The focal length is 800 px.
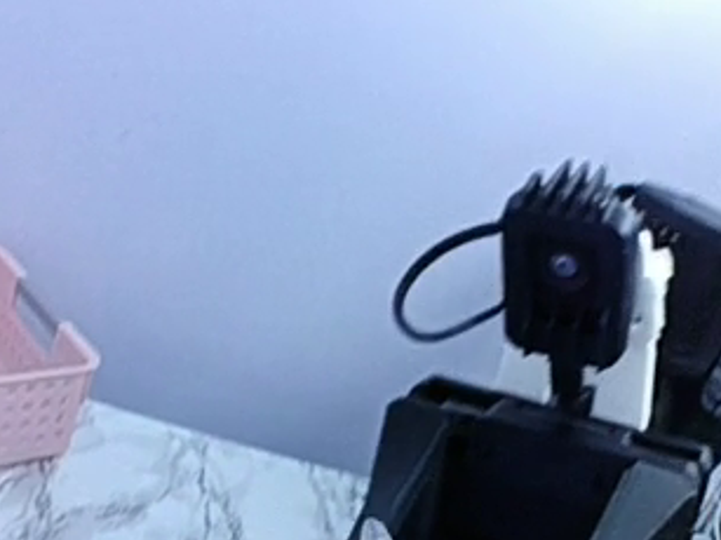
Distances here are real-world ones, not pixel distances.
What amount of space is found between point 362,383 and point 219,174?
0.759 ft

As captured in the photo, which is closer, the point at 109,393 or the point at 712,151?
the point at 712,151

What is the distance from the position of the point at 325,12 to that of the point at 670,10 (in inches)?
11.45

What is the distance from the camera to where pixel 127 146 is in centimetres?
65.7

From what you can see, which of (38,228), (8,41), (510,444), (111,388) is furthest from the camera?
(111,388)

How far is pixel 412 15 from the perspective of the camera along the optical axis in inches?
24.58

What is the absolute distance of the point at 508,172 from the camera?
67.0 cm

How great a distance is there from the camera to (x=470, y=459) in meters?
0.242

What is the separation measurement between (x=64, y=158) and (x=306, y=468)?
13.31 inches

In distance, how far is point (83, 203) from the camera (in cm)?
67.2

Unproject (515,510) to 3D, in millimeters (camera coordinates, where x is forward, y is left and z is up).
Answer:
(238, -48, -75)

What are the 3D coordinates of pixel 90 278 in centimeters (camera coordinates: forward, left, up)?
(69.5, 24.3, -0.6)

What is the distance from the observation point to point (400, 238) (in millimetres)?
688

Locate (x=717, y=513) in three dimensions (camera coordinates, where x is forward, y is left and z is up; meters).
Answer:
(0.783, -0.387, -0.263)

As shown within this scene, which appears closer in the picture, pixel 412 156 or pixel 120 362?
pixel 412 156

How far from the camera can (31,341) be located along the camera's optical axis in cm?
60.4

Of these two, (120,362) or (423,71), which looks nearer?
(423,71)

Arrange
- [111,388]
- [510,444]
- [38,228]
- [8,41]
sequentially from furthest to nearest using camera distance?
[111,388], [38,228], [8,41], [510,444]

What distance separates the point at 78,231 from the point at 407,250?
0.291 metres

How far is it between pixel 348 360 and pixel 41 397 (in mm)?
294

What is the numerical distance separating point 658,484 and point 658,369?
0.092 metres

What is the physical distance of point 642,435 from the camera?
0.234 metres

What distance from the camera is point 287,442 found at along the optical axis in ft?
2.470
